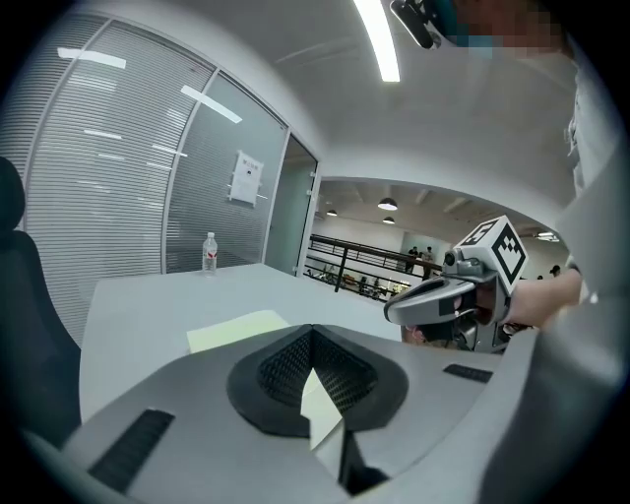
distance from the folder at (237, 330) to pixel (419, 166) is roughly 2.61 metres
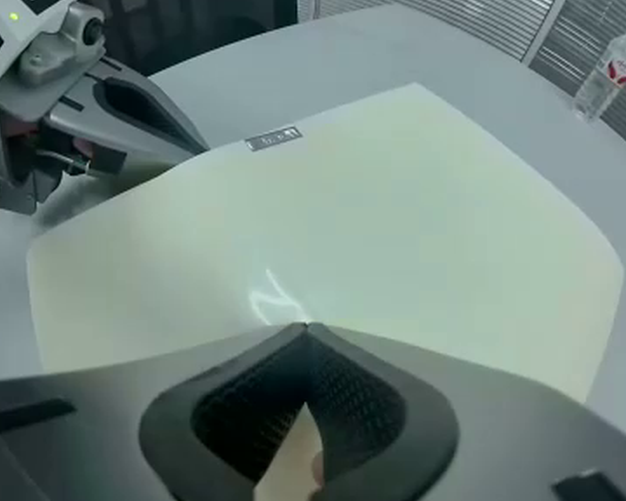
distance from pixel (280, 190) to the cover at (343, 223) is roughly 0.04 metres
